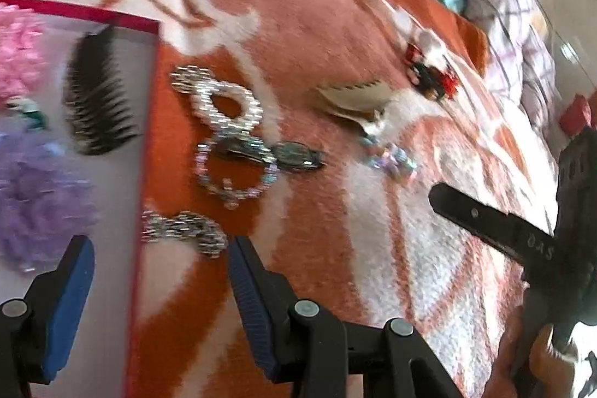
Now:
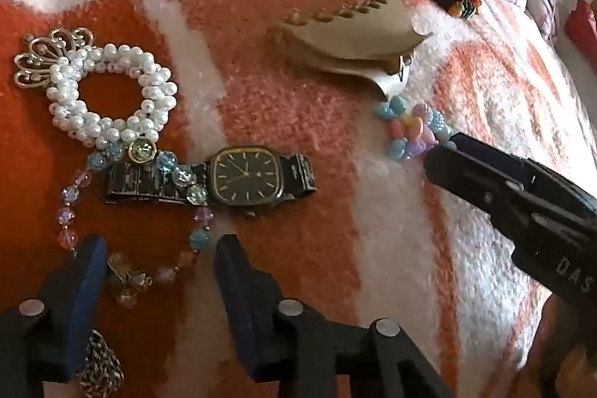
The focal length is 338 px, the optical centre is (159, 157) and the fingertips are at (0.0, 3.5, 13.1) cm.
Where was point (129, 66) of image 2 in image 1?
[235, 94]
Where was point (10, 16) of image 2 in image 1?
[163, 49]
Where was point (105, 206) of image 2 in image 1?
[221, 159]
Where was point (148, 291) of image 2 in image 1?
[244, 200]
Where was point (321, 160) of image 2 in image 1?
[328, 156]
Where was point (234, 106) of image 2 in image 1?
[286, 124]
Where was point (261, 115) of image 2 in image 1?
[299, 131]
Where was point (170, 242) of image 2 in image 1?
[252, 179]
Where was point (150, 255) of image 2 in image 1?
[243, 184]
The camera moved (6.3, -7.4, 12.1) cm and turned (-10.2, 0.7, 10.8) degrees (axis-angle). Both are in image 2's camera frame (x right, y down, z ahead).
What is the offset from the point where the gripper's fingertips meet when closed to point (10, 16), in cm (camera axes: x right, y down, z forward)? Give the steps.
In image 1: (163, 49)
Lens distortion: too large to triangulate
Estimated depth: about 16.9 cm
Right of the camera: about -8.6 cm
Down from the camera: about -8.1 cm
From the fingertips = (right, down, depth) - fingertips = (-8.6, -8.1, 16.9) - (0.0, 3.5, 13.1) = (-8.6, -11.6, 3.8) cm
Between the fingers? no
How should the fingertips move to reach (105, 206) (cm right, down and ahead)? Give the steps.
In image 1: (221, 159)
Lens distortion: small
With the camera's turn undone = (221, 159) rotated by (10.2, -0.7, -10.8) degrees = (211, 87)
Shift in y = 87 - 206 = -119 px
Pixels from centre = 87 - 157 = -70 px
Depth = (focal length * move down - pixels from centre * move ahead) / shift = (338 * (-7.4) - (-70) * 12.1) / (-119) = (-2501.2 - (-847)) / (-119) = -1654.2 / (-119) = 13.9 cm
Right of the camera = (x - centre x) * depth / focal length = (105 - 159) * 13.9 / 338 = -2.2 cm
Down from the camera = (y - centre y) * depth / focal length = (206 - 157) * 13.9 / 338 = 2.0 cm
From the fingertips = (right, down, depth) - fingertips = (-2.2, 2.0, 13.9) - (0.0, 3.5, 13.1) = (-2.2, -1.5, 0.8) cm
Between the fingers? maybe
